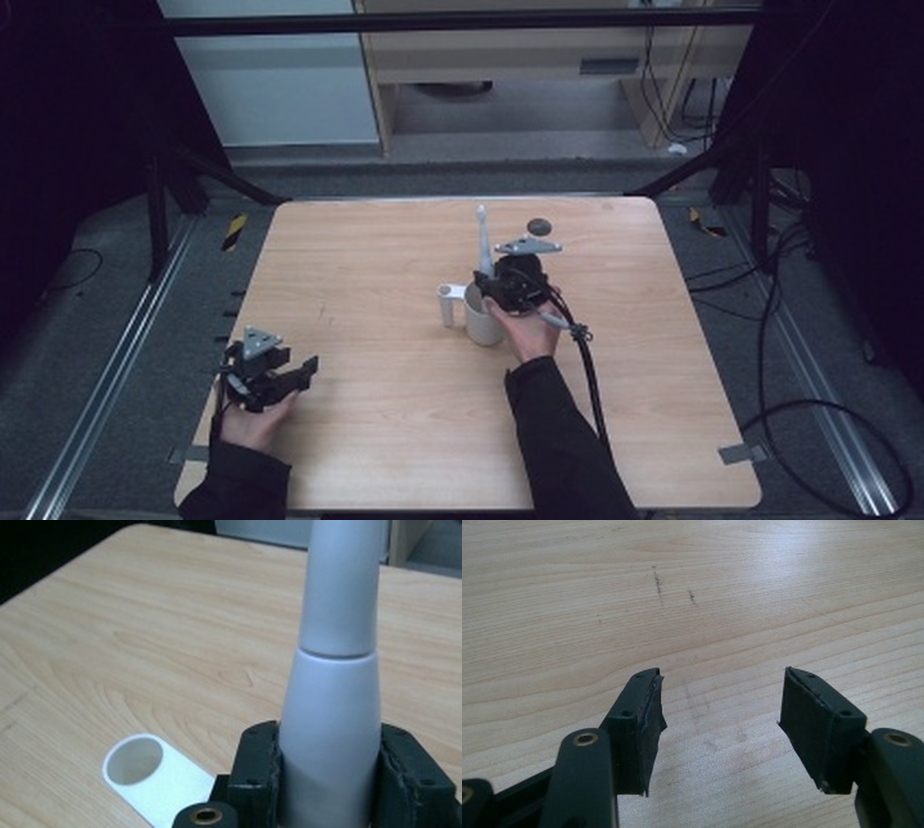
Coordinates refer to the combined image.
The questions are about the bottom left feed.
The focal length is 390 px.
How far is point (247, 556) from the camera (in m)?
0.398
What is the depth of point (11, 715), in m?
0.291
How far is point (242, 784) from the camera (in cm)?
7.5
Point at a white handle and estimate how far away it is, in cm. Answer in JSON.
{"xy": [328, 730], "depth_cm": 8.3}
